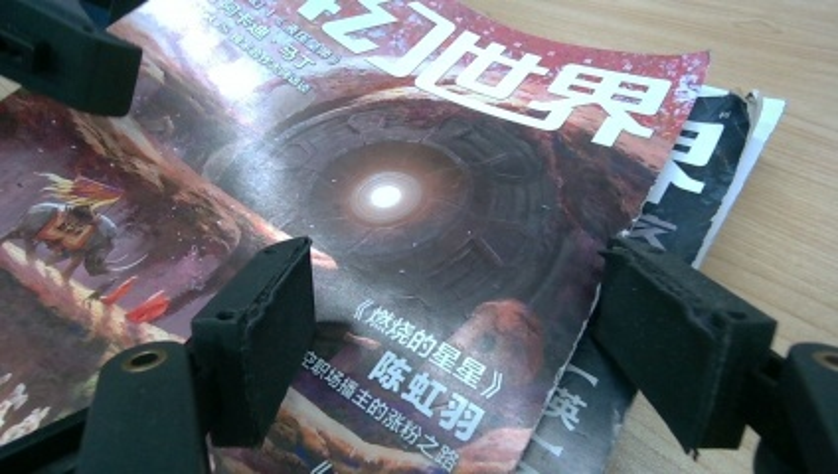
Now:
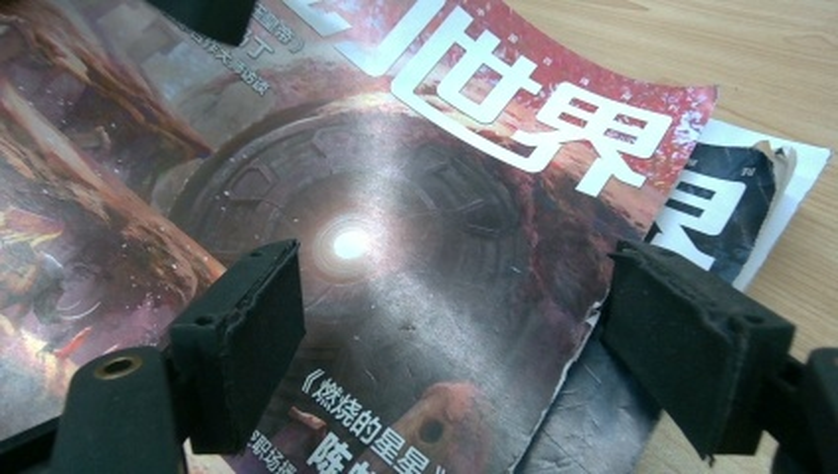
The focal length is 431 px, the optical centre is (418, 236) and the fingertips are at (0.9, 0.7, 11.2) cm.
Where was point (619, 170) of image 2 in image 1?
[629, 126]
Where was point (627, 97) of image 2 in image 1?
[628, 68]
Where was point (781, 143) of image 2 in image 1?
[749, 89]
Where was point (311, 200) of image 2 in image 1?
[347, 164]
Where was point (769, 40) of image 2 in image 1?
[721, 25]
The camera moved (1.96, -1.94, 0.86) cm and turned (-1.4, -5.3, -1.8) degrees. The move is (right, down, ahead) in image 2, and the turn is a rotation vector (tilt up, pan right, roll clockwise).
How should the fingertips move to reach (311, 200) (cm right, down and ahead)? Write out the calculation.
Match in image 1: (347, 164)
Lens distortion: small
Corrected for the turn = (347, 164) rotated by (1.4, 5.3, 1.8) degrees = (390, 152)
Shift in x = 390 - 311 = 79 px
Pixels from centre = 390 - 418 = -28 px
Depth = (focal length * move right - pixels from centre * move ahead) / shift = (431 * 1.96 - (-28) * 0.86) / 79 = (844.76 - (-24.08)) / 79 = 868.84 / 79 = 11.0 cm
Right of the camera = (x - centre x) * depth / focal length = (311 - 418) * 11.0 / 431 = -2.7 cm
Down from the camera = (y - centre y) * depth / focal length = (200 - 236) * 11.0 / 431 = -0.9 cm
Offset = (right, down, depth) - fingertips = (-2.7, -0.9, 11.0) - (0.9, 0.7, 11.2) = (-3.6, -1.6, -0.2) cm
Would the fingertips close on that exact spot? maybe
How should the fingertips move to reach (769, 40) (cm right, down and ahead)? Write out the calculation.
Match in image 1: (721, 25)
Lens distortion: small
Corrected for the turn = (721, 25) rotated by (1.4, 5.3, 1.8) degrees = (797, 6)
Shift in y = 6 - 40 = -34 px
Pixels from centre = 6 - 236 = -230 px
Depth = (focal length * move down - pixels from centre * move ahead) / shift = (431 * (-1.94) - (-230) * 0.86) / (-34) = (-836.14 - (-197.8)) / (-34) = -638.34 / (-34) = 18.8 cm
Right of the camera ~ 15.5 cm
Down from the camera ~ -8.6 cm
Offset = (right, down, depth) - fingertips = (15.5, -8.6, 18.8) - (0.9, 0.7, 11.2) = (14.6, -9.3, 7.6) cm
Would the fingertips close on that exact spot? no
